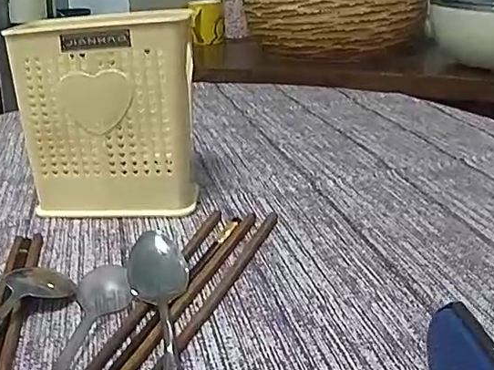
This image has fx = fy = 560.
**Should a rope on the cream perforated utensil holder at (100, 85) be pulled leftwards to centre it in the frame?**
no

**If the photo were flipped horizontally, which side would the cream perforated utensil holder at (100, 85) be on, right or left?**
right

